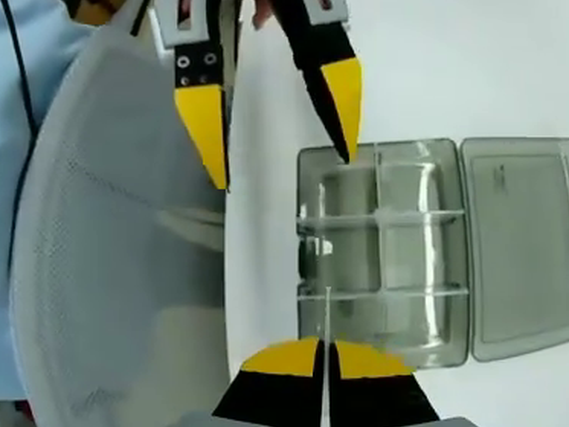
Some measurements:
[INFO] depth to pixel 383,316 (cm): 24.5
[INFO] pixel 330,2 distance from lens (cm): 13.8
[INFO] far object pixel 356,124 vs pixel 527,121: pixel 527,121
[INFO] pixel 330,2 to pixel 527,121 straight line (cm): 22.3
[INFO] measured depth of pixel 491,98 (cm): 24.2
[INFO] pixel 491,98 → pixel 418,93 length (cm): 7.3
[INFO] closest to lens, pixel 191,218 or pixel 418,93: pixel 418,93
